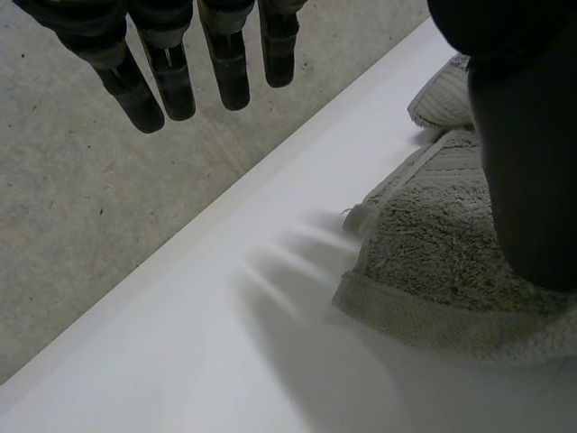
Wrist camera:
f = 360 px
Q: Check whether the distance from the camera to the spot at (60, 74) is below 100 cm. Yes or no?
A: Yes.
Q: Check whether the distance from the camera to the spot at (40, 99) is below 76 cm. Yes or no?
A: Yes.
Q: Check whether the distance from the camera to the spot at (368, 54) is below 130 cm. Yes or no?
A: Yes.
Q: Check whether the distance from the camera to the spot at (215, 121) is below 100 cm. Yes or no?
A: Yes.
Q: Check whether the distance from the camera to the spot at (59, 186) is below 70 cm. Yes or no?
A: Yes.
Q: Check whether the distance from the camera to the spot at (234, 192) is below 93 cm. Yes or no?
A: Yes.
